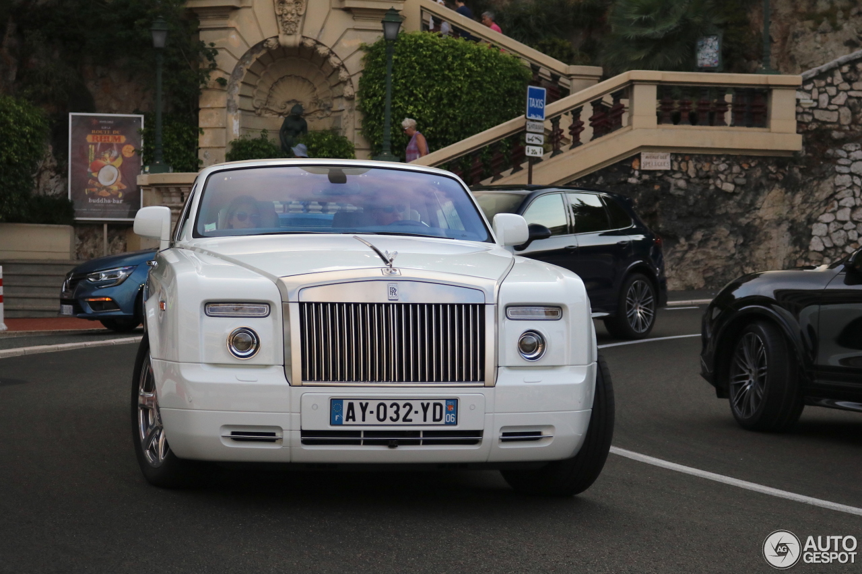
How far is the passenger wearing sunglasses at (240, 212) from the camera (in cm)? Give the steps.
Endpoints: (226, 214), (260, 214)
Physical size ~ 18.2 cm
Size in the image = 260 - 226 = 34 px
Focal length ~ 1190 px
Depth = focal length * physical size / size in the image = 1190 * 18.2 / 34 = 637.0 cm
